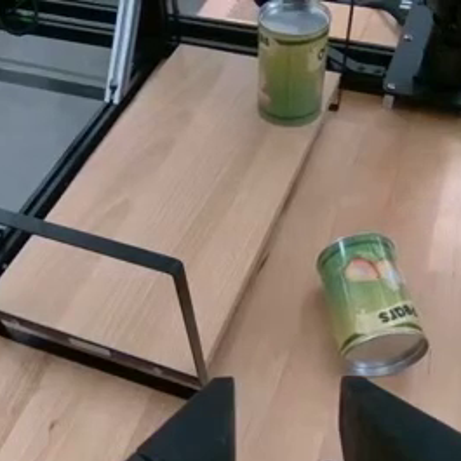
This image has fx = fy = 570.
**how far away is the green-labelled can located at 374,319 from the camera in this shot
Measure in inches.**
16

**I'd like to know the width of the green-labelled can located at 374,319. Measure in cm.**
6

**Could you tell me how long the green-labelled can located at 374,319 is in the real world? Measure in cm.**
12

